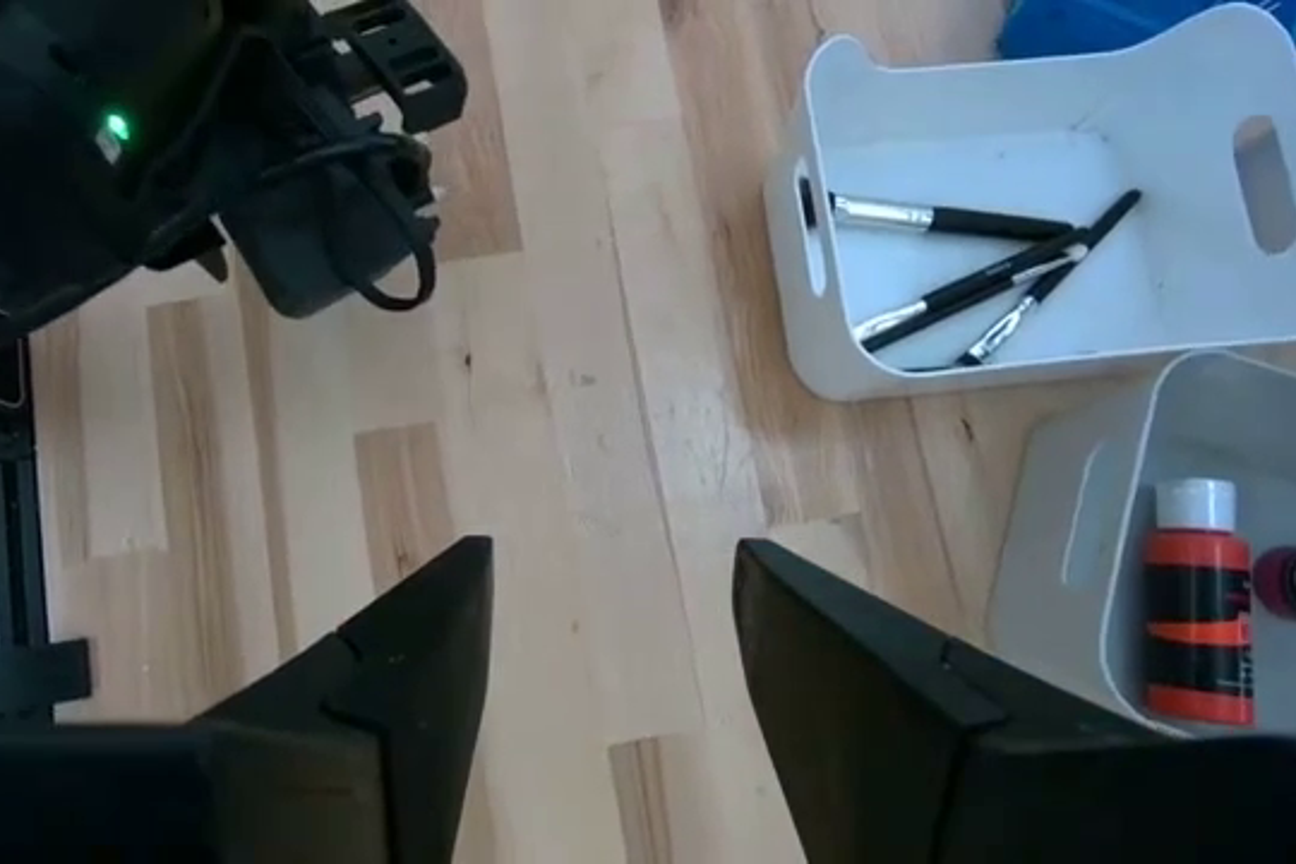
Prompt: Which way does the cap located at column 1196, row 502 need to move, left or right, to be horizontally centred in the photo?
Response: left

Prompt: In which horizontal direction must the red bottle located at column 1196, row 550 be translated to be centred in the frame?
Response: left

